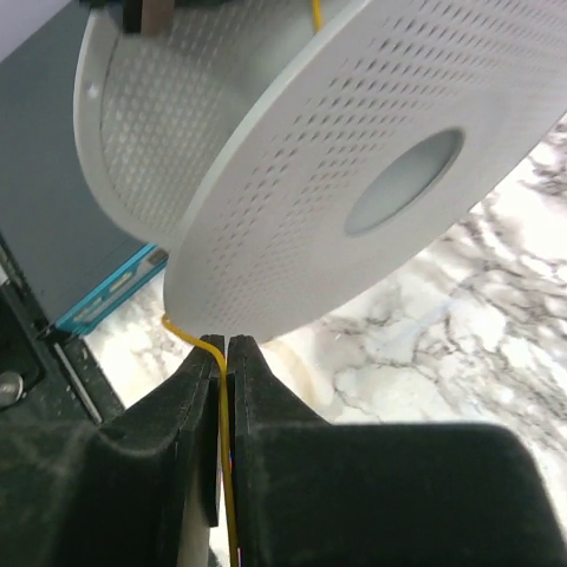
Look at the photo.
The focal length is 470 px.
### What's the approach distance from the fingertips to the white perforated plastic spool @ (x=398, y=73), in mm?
23 mm

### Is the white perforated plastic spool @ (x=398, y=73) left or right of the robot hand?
right

